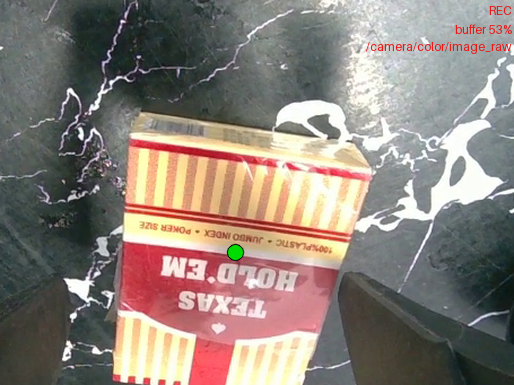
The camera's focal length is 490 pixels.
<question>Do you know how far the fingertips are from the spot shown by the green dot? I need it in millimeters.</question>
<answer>14 millimeters</answer>
